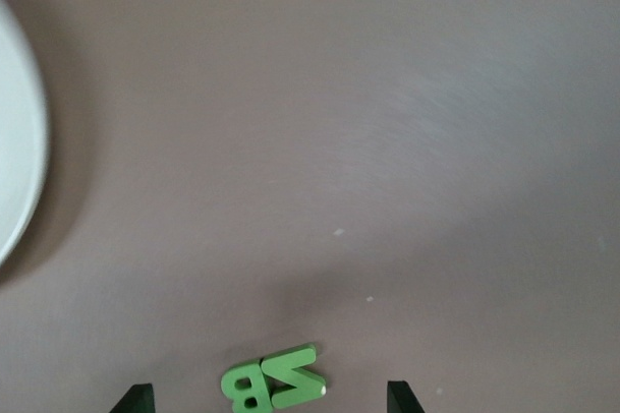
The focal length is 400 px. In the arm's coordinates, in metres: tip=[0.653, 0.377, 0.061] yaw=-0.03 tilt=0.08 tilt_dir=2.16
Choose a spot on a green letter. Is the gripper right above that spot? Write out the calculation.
Green letter: pixel (306, 387)
Going straight down, the gripper lands at: (281, 343)
Gap right in the image ~ 0.015 m
Gap up in the image ~ -0.023 m
Image right, in the arm's axes = (cos(yaw), sin(yaw)) = (cos(-0.03), sin(-0.03)) = (1.000, -0.030)
Image up, in the arm's axes = (-sin(yaw), cos(yaw)) = (0.030, 1.000)
Move = gap right * image right + gap up * image up = 0.015 * (1.000, -0.030) + (-0.023) * (0.030, 1.000) = (0.014, -0.023) m
Goal = tip + move = (0.653, 0.377) + (0.014, -0.023) = (0.667, 0.354) m
Distance to move = sqrt(0.014**2 + (-0.023)**2) = 0.027 m
Lined up (within 0.02 m)? 0.027 >= 0.02, so no
